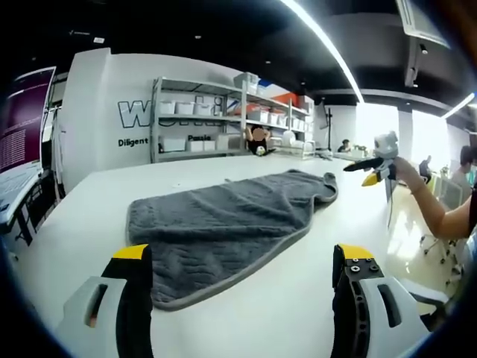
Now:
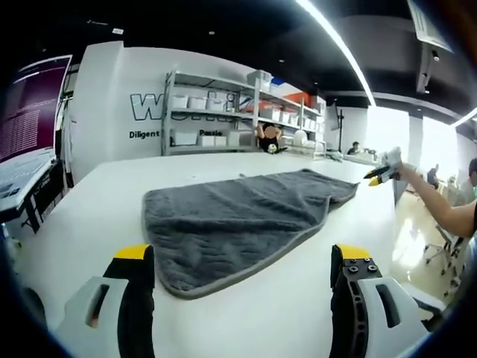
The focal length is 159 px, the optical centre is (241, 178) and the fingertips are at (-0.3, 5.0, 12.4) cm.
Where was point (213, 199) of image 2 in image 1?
[197, 207]
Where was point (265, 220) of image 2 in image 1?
[249, 226]
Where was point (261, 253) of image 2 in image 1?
[242, 262]
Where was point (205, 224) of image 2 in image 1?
[187, 233]
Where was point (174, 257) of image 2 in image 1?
[155, 269]
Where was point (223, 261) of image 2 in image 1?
[203, 272]
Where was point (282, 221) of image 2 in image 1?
[266, 226]
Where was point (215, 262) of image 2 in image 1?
[195, 273]
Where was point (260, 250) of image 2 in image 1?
[241, 259]
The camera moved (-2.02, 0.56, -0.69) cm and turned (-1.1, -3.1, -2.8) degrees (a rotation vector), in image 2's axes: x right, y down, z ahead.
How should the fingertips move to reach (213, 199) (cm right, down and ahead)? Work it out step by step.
Match in image 1: (197, 207)
Lens distortion: small
With the camera's turn undone = (197, 207) rotated by (1.1, 3.1, 2.8) degrees = (205, 202)
Shift in x = 205 - 213 = -8 px, too small to triangulate
Depth by eye: about 36.3 cm
Right of the camera = (x - centre x) * depth / focal length = (213 - 241) * 36.3 / 159 = -6.4 cm
Down from the camera = (y - centre y) * depth / focal length = (199 - 178) * 36.3 / 159 = 4.8 cm
Offset = (right, down, depth) - fingertips = (-6.4, 4.8, 36.3) - (-0.3, 5.0, 12.4) = (-6.1, -0.2, 23.9) cm
Is that point where the fingertips would close? no
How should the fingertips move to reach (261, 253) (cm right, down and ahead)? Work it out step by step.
Match in image 1: (242, 262)
Lens distortion: too large to triangulate
Depth by eye: about 19.6 cm
Right of the camera: about 2.7 cm
Down from the camera: about 10.1 cm
Offset = (right, down, depth) - fingertips = (2.7, 10.1, 19.6) - (-0.3, 5.0, 12.4) = (3.0, 5.1, 7.2) cm
Is that point where the fingertips would close? no
